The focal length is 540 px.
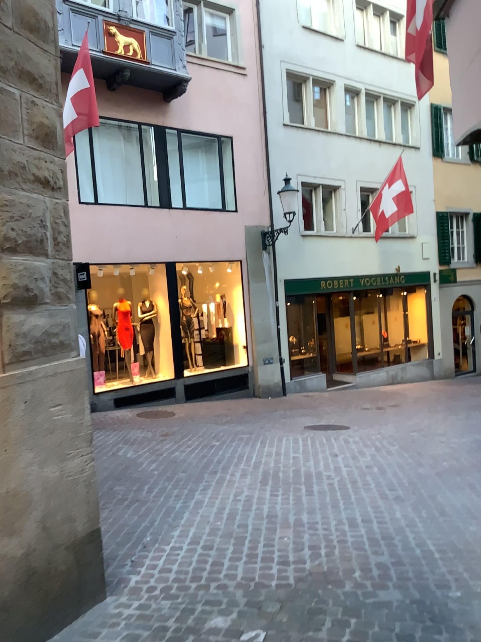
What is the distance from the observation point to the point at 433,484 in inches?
188

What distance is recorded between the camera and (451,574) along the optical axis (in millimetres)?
3201

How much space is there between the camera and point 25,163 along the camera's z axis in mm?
2641

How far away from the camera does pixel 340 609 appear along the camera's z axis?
280 centimetres

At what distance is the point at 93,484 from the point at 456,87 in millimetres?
3390

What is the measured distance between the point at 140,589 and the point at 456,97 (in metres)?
3.69

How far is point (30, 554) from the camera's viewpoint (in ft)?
8.30

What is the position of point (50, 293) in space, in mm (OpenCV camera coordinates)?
(-975, -106, 2760)

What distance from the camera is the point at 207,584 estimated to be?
3.15m

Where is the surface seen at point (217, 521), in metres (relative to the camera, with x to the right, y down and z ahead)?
(-0.16, 1.59, 4.10)

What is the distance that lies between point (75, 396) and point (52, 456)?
13.1 inches

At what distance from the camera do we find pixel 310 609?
9.21 ft

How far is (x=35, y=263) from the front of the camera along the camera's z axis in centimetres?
265

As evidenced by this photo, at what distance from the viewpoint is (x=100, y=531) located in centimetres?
402

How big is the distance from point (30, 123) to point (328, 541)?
317 centimetres

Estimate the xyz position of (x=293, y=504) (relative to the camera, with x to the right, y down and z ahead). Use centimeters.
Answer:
(44, 156, 441)
